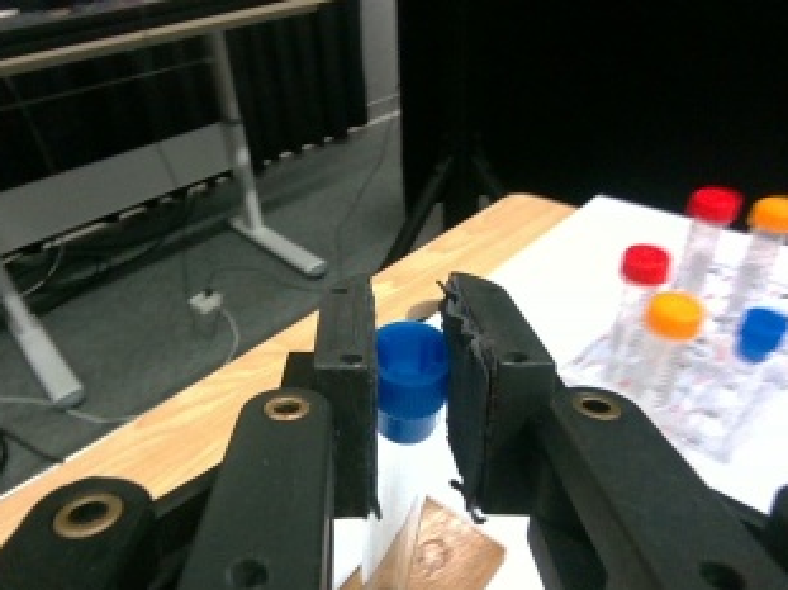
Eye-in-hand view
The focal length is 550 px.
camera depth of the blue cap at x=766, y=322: 8.6 inches
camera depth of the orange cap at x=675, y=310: 8.8 inches
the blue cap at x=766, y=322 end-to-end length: 0.9 inches
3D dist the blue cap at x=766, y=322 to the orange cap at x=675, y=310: 1.4 inches
